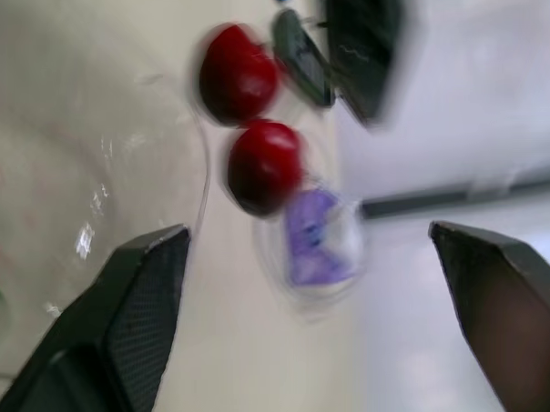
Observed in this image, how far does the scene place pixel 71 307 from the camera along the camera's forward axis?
6.1 cm

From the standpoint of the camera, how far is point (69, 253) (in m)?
0.198

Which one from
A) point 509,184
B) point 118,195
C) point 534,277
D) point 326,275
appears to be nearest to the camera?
point 534,277

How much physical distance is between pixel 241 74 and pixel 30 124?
144 mm

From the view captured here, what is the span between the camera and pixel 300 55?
512mm

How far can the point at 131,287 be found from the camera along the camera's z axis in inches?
2.51

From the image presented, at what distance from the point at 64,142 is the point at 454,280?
208mm

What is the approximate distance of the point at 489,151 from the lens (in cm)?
78.1

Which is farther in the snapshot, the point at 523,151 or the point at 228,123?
the point at 523,151

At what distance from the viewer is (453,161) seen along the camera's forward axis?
2.588 feet

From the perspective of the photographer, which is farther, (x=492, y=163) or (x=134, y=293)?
(x=492, y=163)

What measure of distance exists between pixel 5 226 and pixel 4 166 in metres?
0.029

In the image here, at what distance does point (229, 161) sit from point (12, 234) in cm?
13.7

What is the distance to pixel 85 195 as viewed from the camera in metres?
0.211

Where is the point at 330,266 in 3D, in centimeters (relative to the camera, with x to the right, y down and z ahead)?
(6.7, 7.4, 43.0)

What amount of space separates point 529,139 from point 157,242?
913mm

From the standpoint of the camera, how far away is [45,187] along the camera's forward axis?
191 mm

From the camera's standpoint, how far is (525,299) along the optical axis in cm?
6.3

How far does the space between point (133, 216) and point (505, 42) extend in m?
0.914

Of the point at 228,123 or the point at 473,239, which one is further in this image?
the point at 228,123

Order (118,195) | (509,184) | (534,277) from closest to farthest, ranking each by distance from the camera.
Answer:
(534,277) < (118,195) < (509,184)

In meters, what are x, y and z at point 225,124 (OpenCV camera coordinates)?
(-0.016, -0.027, 0.115)

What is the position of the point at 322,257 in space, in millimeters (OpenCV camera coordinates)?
(57, 62, 424)
